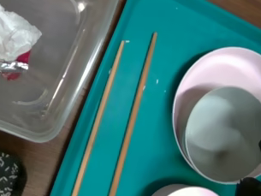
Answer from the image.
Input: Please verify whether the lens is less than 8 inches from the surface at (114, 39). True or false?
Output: false
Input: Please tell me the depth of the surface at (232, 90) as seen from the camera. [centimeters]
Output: approx. 39.6 centimeters
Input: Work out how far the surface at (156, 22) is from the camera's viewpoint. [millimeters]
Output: approx. 376 millimeters
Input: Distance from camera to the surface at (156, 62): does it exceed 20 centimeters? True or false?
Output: true
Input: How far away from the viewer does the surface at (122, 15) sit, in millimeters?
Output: approx. 349 millimeters
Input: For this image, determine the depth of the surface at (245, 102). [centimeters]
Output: approx. 40.0 centimeters
